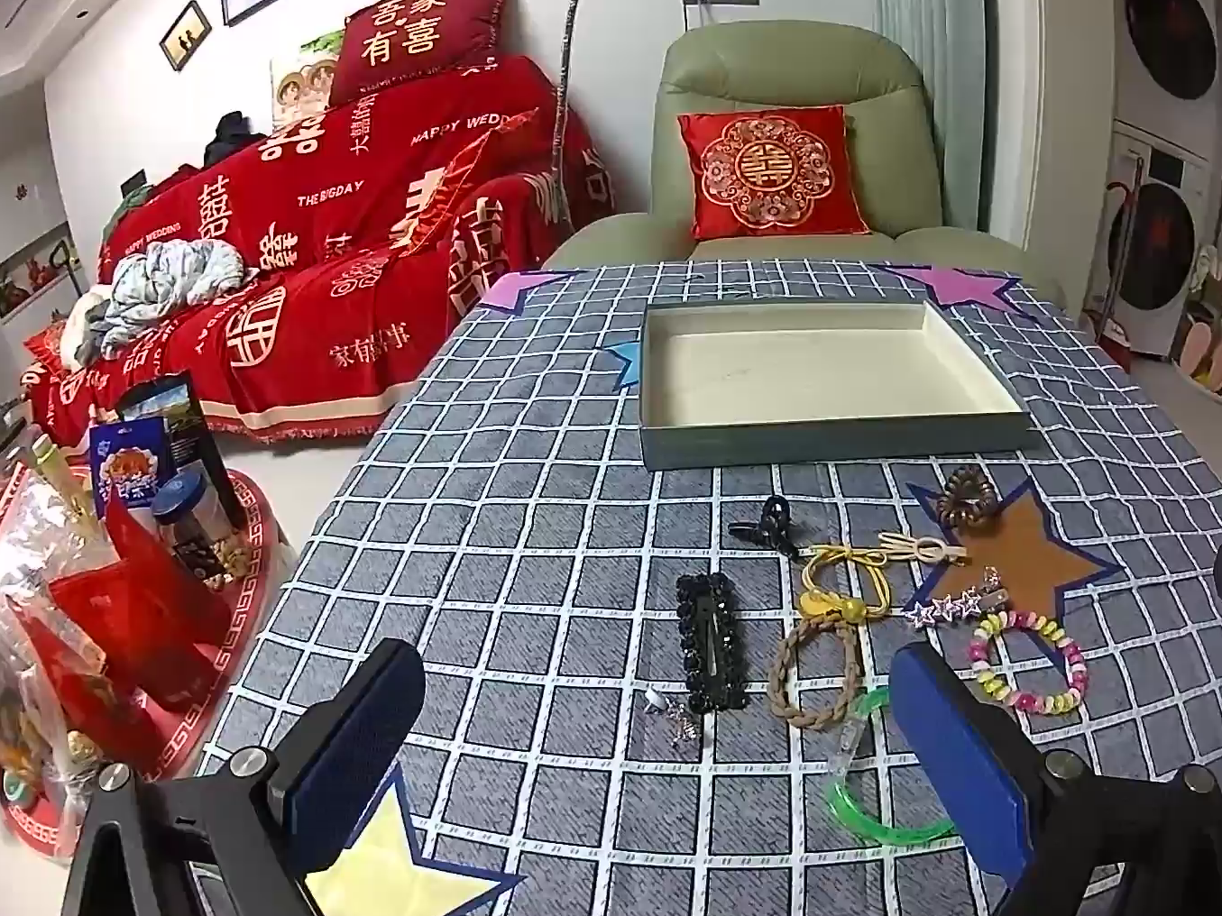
farther item, the green armchair @ (793, 94) vs the star clip @ (946, 612):
green armchair
the black beaded clip @ (713, 654) real width (mm):
32
direct distance the star clip @ (946, 612)–the green armchair @ (793, 94) (mm):
1420
distant one of the red floor mat @ (259, 526), the empty cream-lined tray @ (829, 445):
red floor mat
camera range to the red-covered sofa @ (333, 247) (mm):
1512
